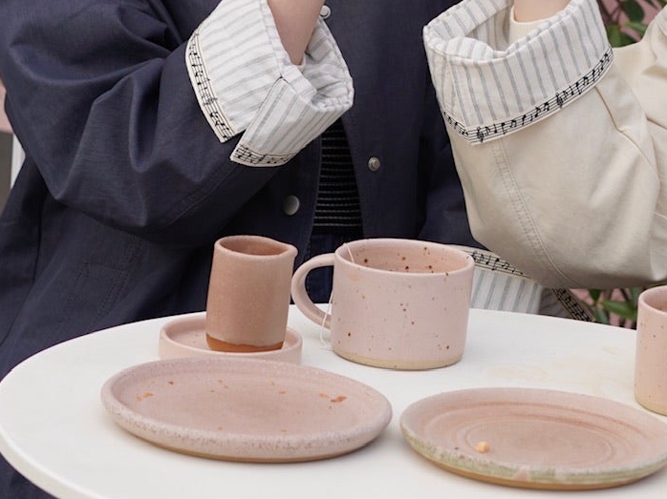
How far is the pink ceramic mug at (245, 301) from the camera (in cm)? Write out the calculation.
Edges: (251, 236), (251, 352)
Actual size ≈ 10.3 cm
Size in pixels = 352 − 236 = 116 px
Focal length ≈ 2180 px
Depth = focal length × actual size ÷ size in pixels = 2180 × 10.3 ÷ 116 = 193.6 cm
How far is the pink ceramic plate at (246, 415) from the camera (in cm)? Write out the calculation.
Edges: (104, 406), (391, 406)
Actual size ≈ 23.5 cm
Size in pixels = 391 − 104 = 287 px
Depth = focal length × actual size ÷ size in pixels = 2180 × 23.5 ÷ 287 = 178.5 cm
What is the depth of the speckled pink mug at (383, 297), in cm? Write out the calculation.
Edges: (292, 299), (471, 299)
Actual size ≈ 16.2 cm
Size in pixels = 471 − 292 = 179 px
Depth = focal length × actual size ÷ size in pixels = 2180 × 16.2 ÷ 179 = 197.3 cm
